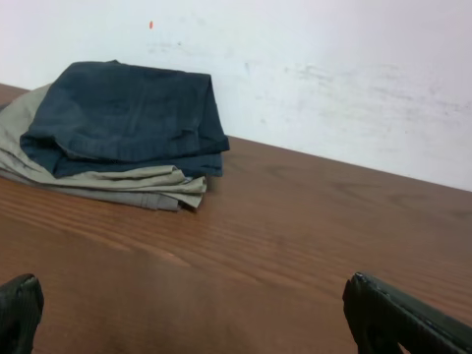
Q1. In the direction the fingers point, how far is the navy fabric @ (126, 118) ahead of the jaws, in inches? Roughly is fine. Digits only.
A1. 14

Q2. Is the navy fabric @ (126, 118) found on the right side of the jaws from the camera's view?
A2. No

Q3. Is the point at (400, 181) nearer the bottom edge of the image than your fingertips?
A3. No

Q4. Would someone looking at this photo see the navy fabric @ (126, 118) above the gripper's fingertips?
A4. Yes

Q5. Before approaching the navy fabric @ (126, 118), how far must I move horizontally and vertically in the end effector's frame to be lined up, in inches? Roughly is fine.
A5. left: 4 and down: 2

